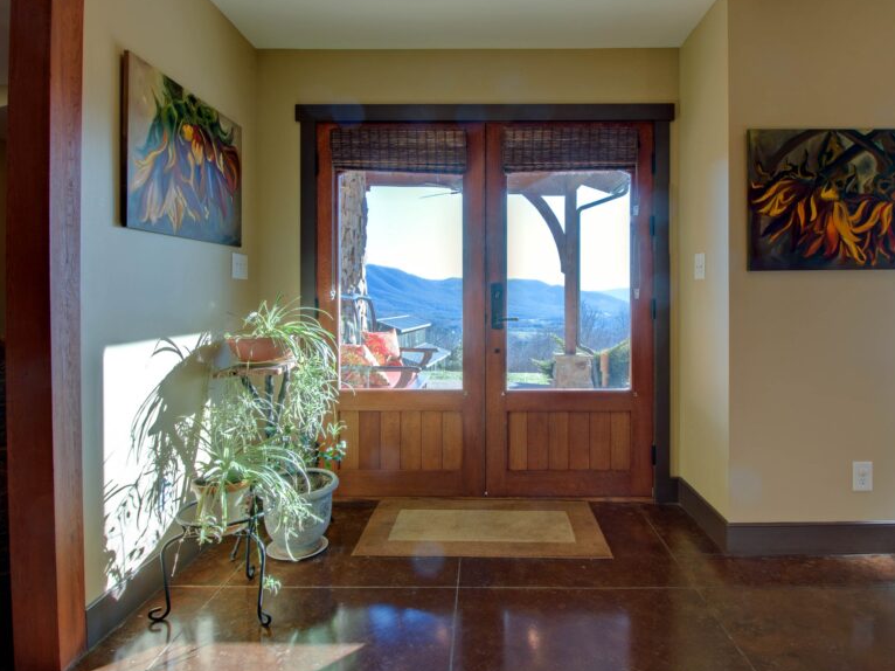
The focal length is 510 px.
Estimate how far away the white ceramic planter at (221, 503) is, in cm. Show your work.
Edge pixels: (192, 489), (249, 489)
Real span: about 22.6 cm
Span in pixels = 249 - 192 = 57 px
Depth = focal length * real span / span in pixels = 510 * 22.6 / 57 = 202.2 cm
